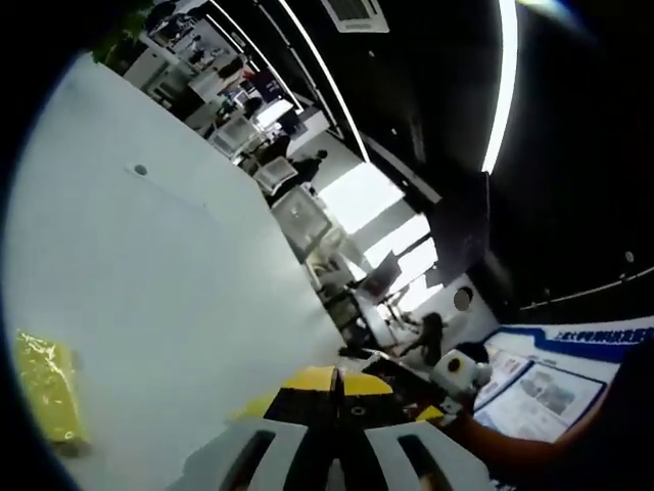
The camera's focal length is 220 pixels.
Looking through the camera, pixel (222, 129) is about 1.802m away.
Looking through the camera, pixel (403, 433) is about 0.052m away.
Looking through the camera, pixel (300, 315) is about 0.606m away.
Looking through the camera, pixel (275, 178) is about 2.806m away.
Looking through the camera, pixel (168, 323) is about 0.220m away.
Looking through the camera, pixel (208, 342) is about 0.270m away.
